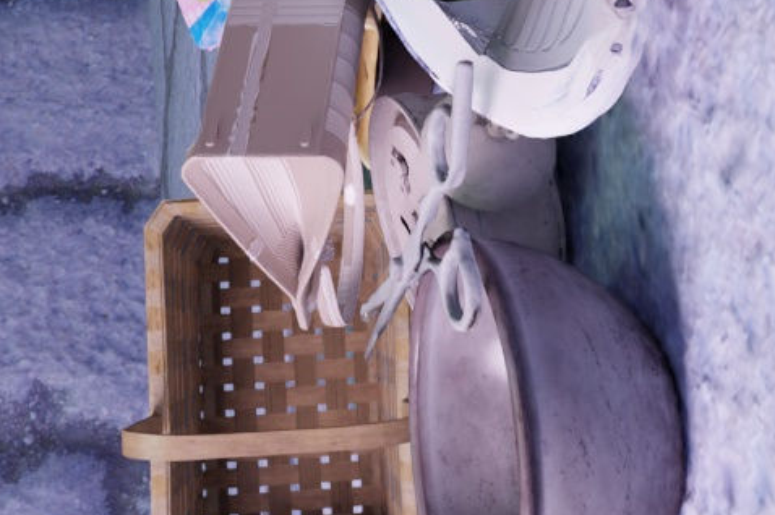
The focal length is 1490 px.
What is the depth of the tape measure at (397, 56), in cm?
75.7
